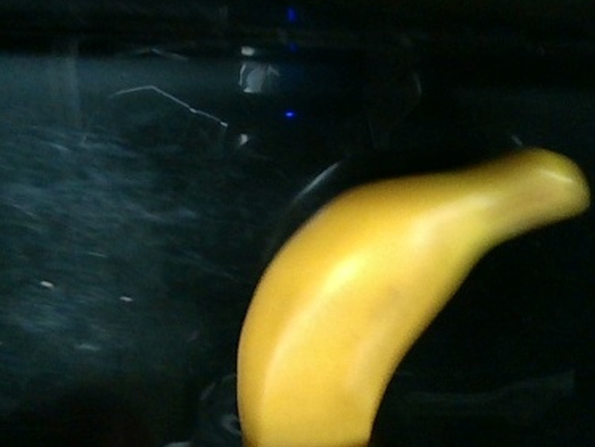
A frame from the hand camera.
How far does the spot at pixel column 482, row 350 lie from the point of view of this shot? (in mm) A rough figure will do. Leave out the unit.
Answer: 187
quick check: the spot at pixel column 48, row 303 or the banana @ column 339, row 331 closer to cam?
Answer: banana @ column 339, row 331
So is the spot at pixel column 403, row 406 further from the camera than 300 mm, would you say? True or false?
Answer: false
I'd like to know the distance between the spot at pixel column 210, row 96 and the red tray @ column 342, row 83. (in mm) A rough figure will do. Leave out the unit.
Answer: not found
